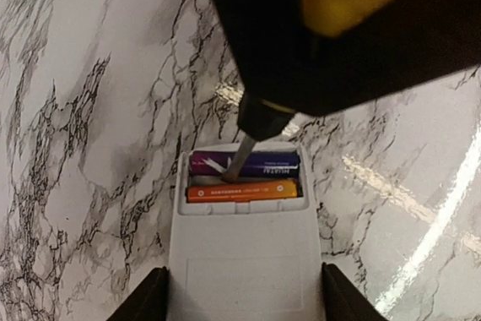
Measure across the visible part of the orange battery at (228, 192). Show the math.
Physical size ~ 4.4 cm
Edge pixels: (187, 196), (296, 188)
Size in pixels = sqrt((296 - 187)**2 + (196 - 188)**2) = 109 px
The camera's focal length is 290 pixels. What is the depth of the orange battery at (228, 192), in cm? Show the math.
Distance = focal length * physical size / size in pixels = 290 * 4.4 / 109 = 11.7 cm
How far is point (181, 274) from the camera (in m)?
0.088
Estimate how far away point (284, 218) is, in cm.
10.0
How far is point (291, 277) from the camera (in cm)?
8.4
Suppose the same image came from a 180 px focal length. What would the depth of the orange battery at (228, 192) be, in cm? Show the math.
Distance = focal length * physical size / size in pixels = 180 * 4.4 / 109 = 7.3 cm
